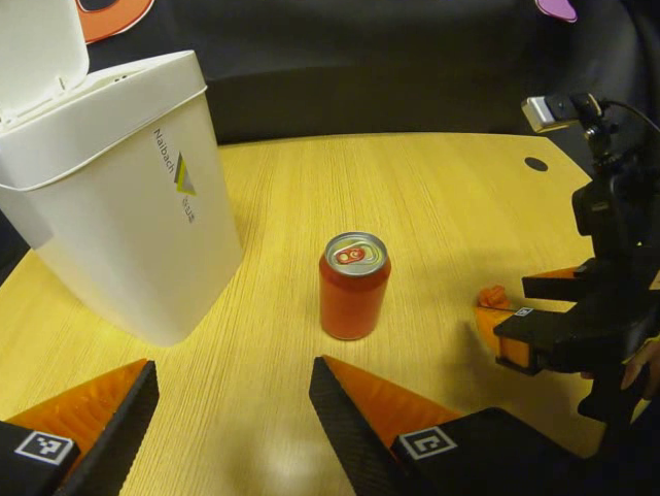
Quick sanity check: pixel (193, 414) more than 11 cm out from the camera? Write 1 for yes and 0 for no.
1
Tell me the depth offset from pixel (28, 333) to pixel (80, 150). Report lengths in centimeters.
-14.9 cm.
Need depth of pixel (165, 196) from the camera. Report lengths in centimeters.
23.1 cm.
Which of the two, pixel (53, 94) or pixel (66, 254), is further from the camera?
Pixel (53, 94).
